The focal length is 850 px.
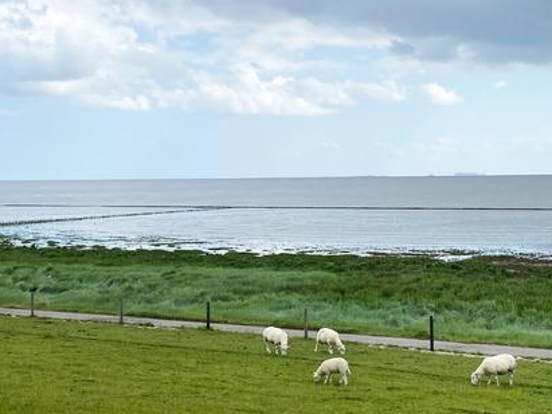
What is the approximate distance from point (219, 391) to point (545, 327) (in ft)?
88.2

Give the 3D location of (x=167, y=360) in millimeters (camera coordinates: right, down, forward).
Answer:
(-3592, 5121, 28545)

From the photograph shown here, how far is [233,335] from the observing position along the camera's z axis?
37268 mm

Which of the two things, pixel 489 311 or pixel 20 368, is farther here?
pixel 489 311

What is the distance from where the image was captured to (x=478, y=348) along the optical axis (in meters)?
34.6

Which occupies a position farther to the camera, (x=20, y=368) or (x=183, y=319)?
(x=183, y=319)

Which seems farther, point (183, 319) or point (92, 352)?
point (183, 319)

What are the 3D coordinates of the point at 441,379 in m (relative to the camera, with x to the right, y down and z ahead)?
(5.10, 5.34, 25.85)

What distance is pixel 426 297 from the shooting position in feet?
195

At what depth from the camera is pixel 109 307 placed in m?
51.5

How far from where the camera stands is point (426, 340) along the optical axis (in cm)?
3685

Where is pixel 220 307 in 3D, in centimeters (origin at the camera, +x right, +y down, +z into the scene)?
(-336, 618, 5269)

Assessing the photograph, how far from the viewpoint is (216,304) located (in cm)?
5359

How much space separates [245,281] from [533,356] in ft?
125

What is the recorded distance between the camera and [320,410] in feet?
67.1

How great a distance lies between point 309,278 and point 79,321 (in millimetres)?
31883

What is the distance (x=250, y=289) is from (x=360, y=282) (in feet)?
33.3

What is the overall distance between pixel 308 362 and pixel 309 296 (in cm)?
2975

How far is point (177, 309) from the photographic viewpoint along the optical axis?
48.8 m

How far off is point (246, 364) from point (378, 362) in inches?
190

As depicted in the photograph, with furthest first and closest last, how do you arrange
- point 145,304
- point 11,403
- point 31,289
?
point 31,289
point 145,304
point 11,403

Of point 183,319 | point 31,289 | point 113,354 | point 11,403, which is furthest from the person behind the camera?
point 31,289

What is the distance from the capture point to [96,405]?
20263 mm
